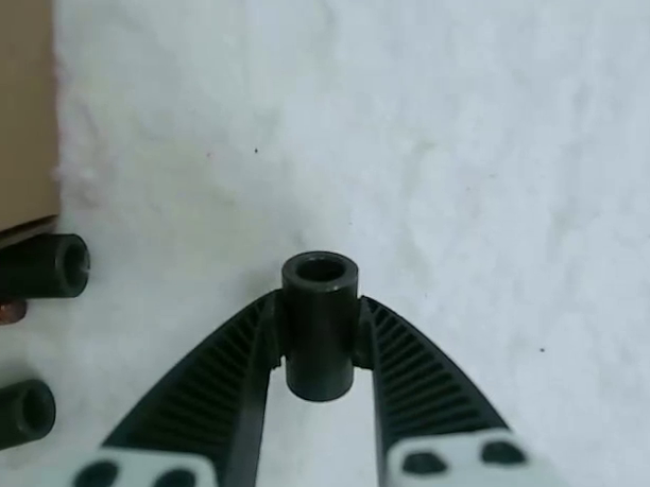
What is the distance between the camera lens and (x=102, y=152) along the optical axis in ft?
0.450

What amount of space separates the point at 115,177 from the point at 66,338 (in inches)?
2.11

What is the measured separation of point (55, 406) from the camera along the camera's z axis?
0.155 metres

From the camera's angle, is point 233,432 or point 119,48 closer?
point 233,432

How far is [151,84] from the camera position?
0.436ft

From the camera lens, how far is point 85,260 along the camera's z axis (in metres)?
0.141

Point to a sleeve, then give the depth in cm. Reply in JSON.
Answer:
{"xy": [319, 310], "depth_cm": 11.6}

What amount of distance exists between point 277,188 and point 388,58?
47 mm

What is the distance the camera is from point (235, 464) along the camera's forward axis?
8.2 centimetres

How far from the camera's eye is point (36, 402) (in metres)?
0.148

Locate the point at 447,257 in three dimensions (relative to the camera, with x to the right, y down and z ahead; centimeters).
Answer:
(3.7, 0.4, 14.4)

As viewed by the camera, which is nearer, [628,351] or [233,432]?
[233,432]

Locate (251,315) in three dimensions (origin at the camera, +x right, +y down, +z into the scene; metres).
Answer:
(-0.018, 0.018, 0.119)

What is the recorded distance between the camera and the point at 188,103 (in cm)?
13.4

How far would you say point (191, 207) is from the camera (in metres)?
0.141

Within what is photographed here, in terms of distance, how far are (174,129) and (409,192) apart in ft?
0.226

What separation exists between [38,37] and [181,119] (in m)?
0.040
